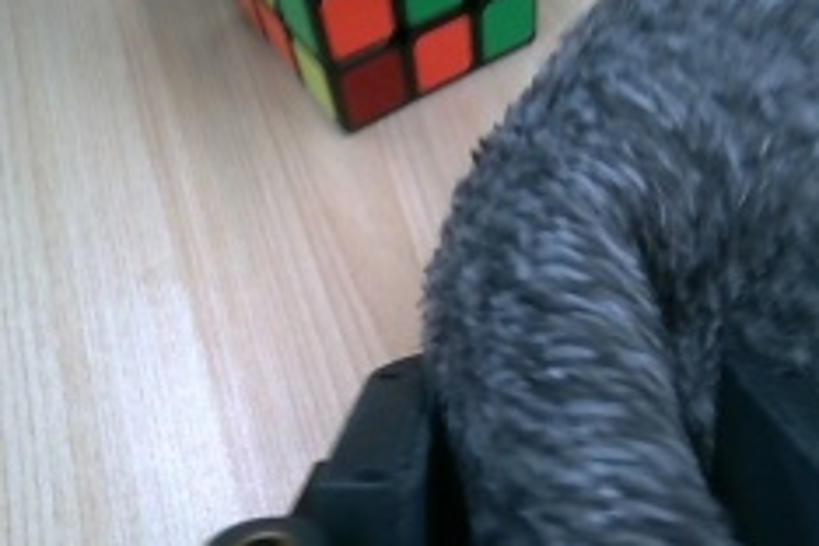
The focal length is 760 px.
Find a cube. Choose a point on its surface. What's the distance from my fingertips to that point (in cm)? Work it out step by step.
Where the fingertips would meet: at (577, 401), depth ≈ 11.2 cm
Cube: at (386, 15), depth ≈ 15.9 cm
Forward = object depth − fingertip depth = 15.9 − 11.2 = 4.7 cm
Right of the fingertips ≈ -3.6 cm
Down from the fingertips ≈ -7.8 cm
Straight-line distance = √(forward² + right² + down²) = √(4.7² + (-3.6)² + (-7.8)²) = 9.8 cm
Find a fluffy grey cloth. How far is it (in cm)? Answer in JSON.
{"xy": [691, 211], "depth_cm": 9.5}
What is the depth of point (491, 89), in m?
0.183
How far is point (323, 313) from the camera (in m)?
0.154
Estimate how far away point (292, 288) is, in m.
0.157
